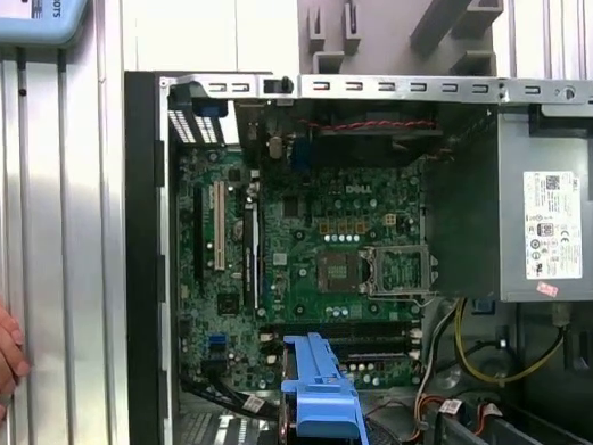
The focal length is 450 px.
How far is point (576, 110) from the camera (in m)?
0.313
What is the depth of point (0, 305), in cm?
44.6
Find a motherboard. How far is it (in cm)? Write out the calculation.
Location: (288, 250)
Edges: (179, 269), (429, 272)
Apparent size = sqrt((429 - 179)**2 + (272 - 269)**2) = 250 px
True size ~ 24.6 cm
Distance = focal length * true size / apparent size = 450 * 24.6 / 250 = 44.3 cm
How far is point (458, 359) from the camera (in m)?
0.441
